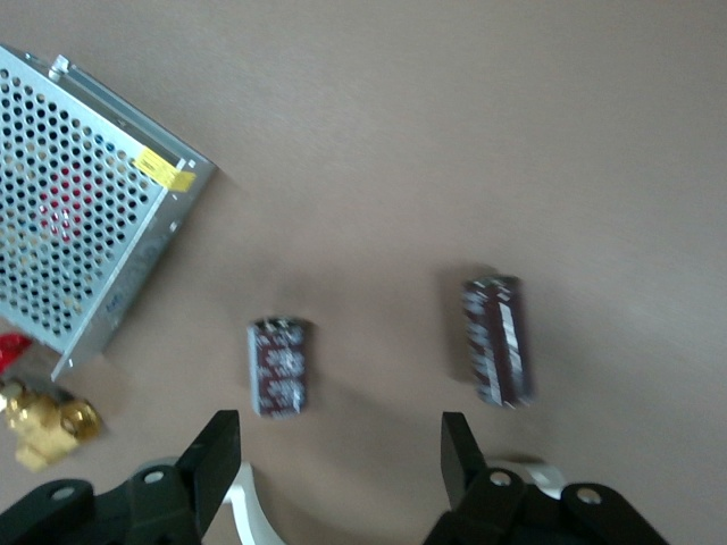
I'd like the distance from the camera to the spot at column 184, row 131.
Answer: 23.0 centimeters.
Could you estimate how far the small brass fitting at column 44, row 422 is from the camera?
Answer: 23.8 centimeters.
In this picture, how far from the camera is the perforated metal box at column 80, row 243?
Answer: 21.2 centimeters.
